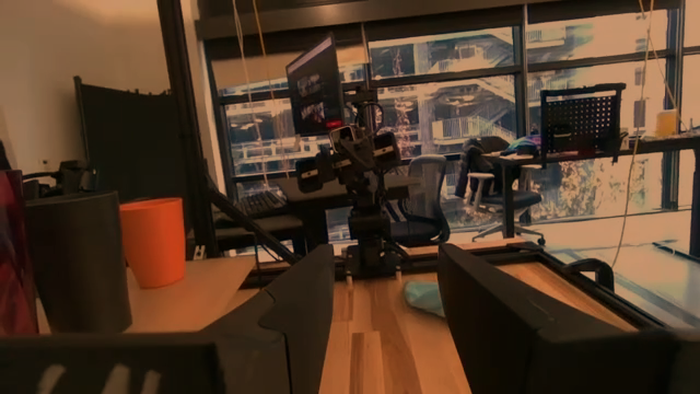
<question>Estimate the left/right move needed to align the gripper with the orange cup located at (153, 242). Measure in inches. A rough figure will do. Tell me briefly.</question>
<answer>For the orange cup located at (153, 242): 10 inches left.</answer>
